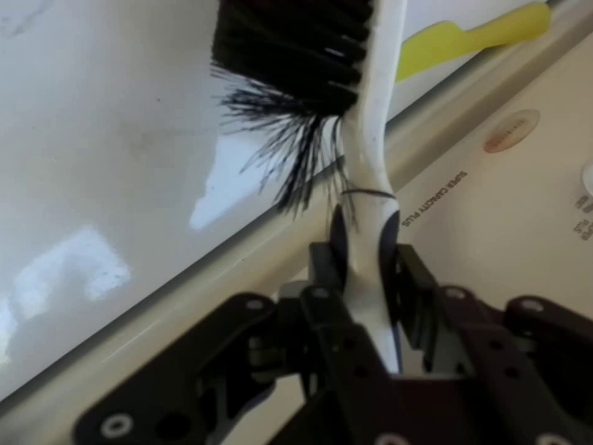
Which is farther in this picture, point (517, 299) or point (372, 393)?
point (517, 299)

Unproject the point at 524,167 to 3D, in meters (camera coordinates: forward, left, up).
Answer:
(0.260, -0.127, 0.031)

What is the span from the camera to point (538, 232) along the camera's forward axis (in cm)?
23.4

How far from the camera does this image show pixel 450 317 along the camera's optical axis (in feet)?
0.38

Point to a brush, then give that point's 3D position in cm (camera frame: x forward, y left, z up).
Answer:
[366, 155], at (16.6, -2.5, 2.4)

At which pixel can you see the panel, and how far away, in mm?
[527,203], 245 mm

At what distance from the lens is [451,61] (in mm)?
297

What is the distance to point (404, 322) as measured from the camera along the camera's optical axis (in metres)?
0.15

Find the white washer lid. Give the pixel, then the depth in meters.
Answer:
(63, 155), 0.179 meters

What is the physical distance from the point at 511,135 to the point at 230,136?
0.562 ft

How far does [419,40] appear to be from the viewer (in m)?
0.27

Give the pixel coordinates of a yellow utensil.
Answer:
[474,36]

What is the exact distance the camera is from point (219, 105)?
8.30 inches

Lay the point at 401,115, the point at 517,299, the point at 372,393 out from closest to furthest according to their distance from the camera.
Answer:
the point at 372,393 → the point at 517,299 → the point at 401,115

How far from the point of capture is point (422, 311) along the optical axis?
5.31 inches

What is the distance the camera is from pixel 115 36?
17.9 cm

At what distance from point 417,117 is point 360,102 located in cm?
14.2

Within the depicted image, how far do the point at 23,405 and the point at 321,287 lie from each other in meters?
0.16

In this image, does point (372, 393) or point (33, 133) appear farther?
point (33, 133)

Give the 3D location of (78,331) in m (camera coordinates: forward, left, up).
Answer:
(0.199, 0.098, -0.049)

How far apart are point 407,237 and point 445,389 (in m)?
0.15
